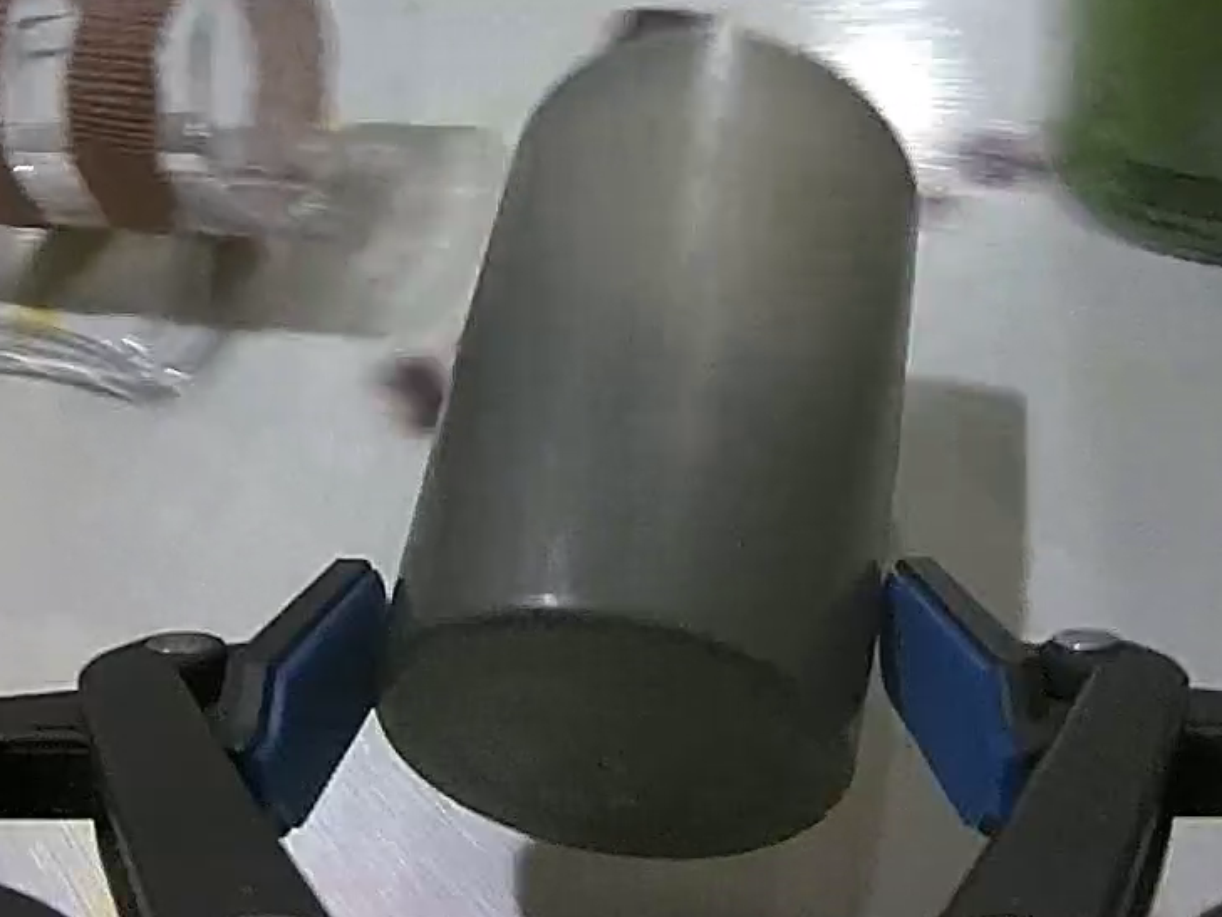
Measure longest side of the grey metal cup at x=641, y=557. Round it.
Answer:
10 cm
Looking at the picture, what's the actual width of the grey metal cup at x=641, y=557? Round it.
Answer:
5 cm
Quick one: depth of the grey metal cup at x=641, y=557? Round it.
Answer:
12 cm
